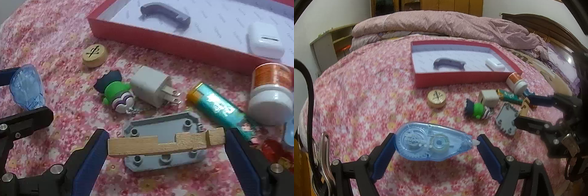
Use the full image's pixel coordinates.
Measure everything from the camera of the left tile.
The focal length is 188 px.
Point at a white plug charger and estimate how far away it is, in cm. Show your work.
Pixel: (153, 86)
Opposite edges: (133, 75), (180, 101)
Apparent span = sqrt((180 - 133)**2 + (101 - 75)**2) = 54 px
True span ~ 4.9 cm
Distance = focal length * true span / apparent span = 188 * 4.9 / 54 = 17.1 cm
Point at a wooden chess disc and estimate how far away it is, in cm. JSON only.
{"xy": [94, 55], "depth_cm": 20.4}
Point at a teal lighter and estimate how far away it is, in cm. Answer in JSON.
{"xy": [216, 108], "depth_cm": 15.6}
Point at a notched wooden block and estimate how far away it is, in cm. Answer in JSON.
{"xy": [164, 147], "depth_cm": 11.1}
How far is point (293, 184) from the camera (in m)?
0.057
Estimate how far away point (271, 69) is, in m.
0.145
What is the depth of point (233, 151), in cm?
9.8
